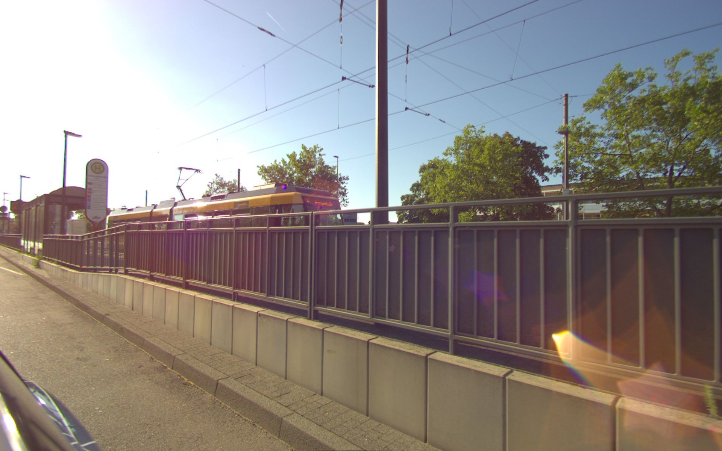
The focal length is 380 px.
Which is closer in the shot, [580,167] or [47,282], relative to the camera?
[47,282]

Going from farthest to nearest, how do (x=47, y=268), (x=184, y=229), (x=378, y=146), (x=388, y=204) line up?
1. (x=47, y=268)
2. (x=184, y=229)
3. (x=378, y=146)
4. (x=388, y=204)

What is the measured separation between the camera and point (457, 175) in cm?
2821

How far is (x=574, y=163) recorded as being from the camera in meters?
22.5

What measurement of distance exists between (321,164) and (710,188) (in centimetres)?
3597

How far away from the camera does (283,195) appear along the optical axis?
1443 cm

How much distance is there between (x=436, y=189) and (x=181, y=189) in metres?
21.6

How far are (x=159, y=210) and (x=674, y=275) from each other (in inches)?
1010

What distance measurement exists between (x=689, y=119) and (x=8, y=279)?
31.2m

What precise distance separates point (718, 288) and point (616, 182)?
58 cm

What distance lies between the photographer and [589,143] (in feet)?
78.4

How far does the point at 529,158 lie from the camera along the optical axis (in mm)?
35240

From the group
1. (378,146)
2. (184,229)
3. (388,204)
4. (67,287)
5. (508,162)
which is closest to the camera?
(388,204)

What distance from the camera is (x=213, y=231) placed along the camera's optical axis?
4.71 meters

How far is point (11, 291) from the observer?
9.76 meters

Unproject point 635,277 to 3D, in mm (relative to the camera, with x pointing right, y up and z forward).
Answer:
(1319, -246, 1766)

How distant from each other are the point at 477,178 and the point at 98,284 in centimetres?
2996

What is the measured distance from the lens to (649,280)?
174 cm

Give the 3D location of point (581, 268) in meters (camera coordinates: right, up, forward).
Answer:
(1.16, -0.22, 1.92)

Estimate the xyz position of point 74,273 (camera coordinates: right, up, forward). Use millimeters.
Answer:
(-7400, -1249, 9879)

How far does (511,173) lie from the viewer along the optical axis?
1190 inches

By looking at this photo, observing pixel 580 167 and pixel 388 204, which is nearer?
pixel 388 204
